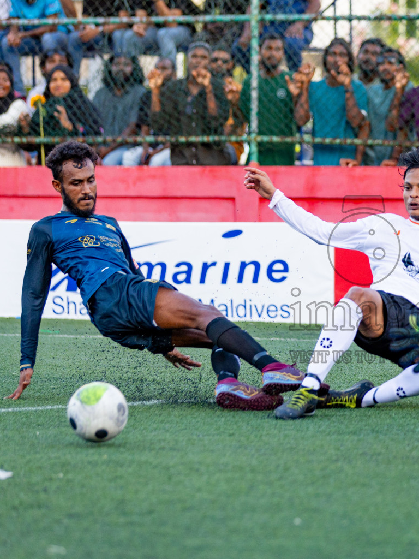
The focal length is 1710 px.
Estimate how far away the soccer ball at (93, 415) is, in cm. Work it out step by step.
Opposite edges: (66, 411), (128, 411)
Real span ≈ 28.7 cm
Span in pixels = 128 − 66 = 62 px
Distance = focal length × real span ÷ span in pixels = 1710 × 28.7 ÷ 62 = 791.6 cm
